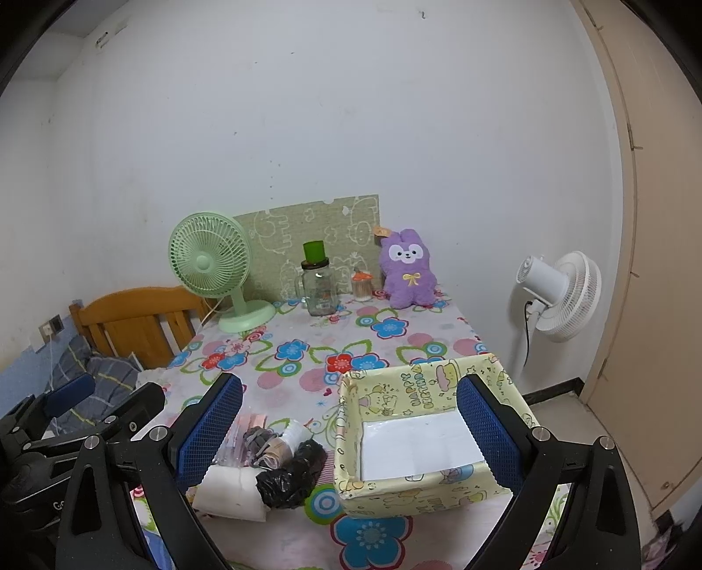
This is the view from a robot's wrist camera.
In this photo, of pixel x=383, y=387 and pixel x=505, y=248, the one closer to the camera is pixel x=383, y=387.
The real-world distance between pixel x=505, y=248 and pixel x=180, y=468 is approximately 91.9 centimeters.
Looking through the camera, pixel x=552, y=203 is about 68.2 centimeters away.
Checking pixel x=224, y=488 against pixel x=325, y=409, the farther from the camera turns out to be pixel x=325, y=409.
